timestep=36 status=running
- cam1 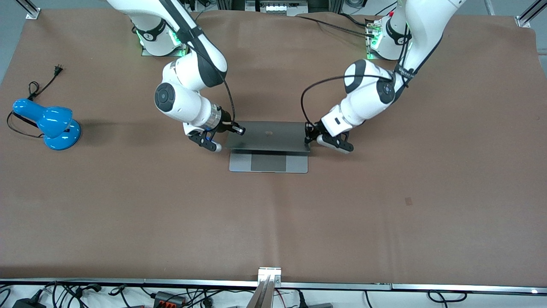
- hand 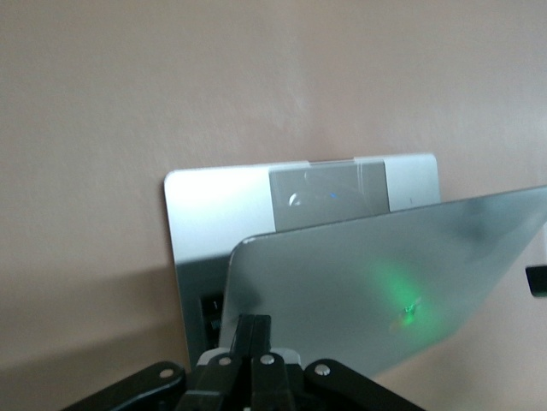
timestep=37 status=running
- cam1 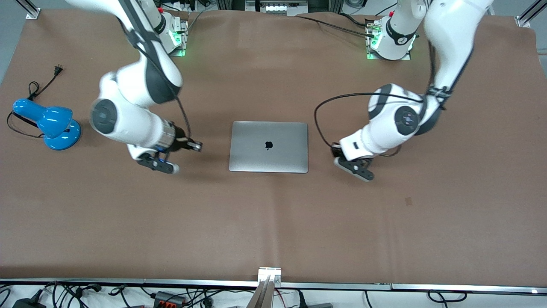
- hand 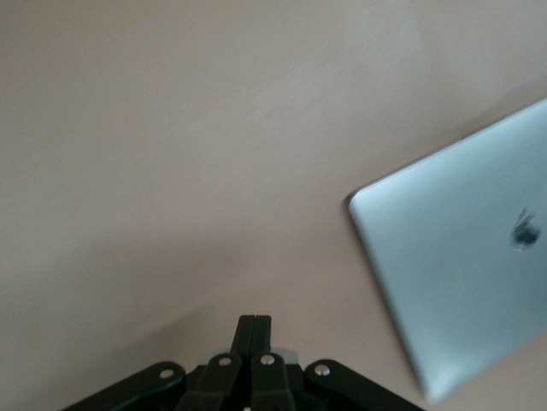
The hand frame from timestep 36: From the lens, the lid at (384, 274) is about 8.3 in away.
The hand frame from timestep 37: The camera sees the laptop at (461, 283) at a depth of 12.0 in.
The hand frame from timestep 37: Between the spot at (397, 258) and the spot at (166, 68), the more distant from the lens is the spot at (397, 258).
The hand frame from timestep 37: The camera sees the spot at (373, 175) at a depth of 11.2 in.
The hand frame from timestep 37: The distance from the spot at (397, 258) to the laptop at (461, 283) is 2.9 in.
